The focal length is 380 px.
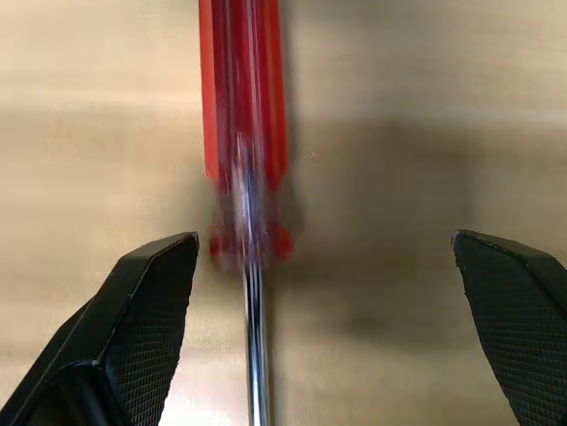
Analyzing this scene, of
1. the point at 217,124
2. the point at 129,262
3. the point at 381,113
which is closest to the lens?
the point at 129,262

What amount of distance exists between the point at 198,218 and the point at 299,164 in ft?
0.122

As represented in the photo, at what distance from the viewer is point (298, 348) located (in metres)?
0.118

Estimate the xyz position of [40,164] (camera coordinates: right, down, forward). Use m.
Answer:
(-0.079, -0.016, 0.124)

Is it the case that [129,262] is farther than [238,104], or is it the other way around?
[238,104]

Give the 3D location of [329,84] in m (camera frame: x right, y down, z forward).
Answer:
(0.015, -0.044, 0.129)

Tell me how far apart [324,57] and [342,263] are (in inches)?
2.76

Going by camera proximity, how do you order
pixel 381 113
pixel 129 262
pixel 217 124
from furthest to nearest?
pixel 381 113
pixel 217 124
pixel 129 262

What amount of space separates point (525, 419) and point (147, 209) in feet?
0.368

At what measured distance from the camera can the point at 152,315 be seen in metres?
0.073

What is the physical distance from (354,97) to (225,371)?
9.8 centimetres

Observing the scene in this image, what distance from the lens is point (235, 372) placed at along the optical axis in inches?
4.56

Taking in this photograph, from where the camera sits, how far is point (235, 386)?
11.5cm

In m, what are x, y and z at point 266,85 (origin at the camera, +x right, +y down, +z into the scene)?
(-0.005, -0.037, 0.110)

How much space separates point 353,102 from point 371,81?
1.0cm

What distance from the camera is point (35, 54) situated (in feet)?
0.420

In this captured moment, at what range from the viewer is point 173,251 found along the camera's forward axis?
8.7 centimetres

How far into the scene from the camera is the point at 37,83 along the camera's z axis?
0.127 metres

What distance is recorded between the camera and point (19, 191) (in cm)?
12.3

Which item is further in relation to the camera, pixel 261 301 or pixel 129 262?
pixel 261 301

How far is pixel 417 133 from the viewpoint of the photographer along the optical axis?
128mm

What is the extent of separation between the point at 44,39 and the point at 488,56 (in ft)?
0.506

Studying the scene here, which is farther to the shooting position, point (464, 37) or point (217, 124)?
point (464, 37)
